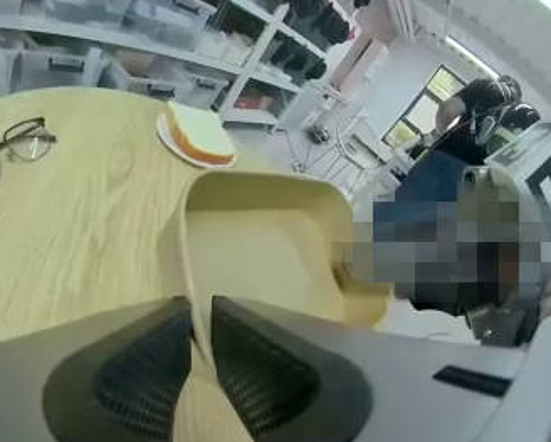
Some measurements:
Depth reading at the surface at (207, 63)? (in metres) Reply in plain English.
Answer: I'd estimate 1.361m.
which one is more distant the surface at (39, 47) or the surface at (135, 74)
Reply in plain English.
Answer: It's the surface at (135, 74).
What distance separates the surface at (14, 310) from the camera? (in metres) Reply in plain English.
Answer: The camera is 0.121m from the surface at (14, 310).
How far into the scene is the surface at (330, 165), counting from the camera? (in metres) Reply in plain English.
Answer: Depth: 3.190m.
Compare the depth of the surface at (195, 120) and the surface at (94, 44); which is closer to the camera? Reply in plain English.
Answer: Should be the surface at (195, 120).
Estimate the distance that separates the surface at (195, 120) and the surface at (39, 47). (in metres) Reply in plain English.
Answer: They're about 1.148m apart.
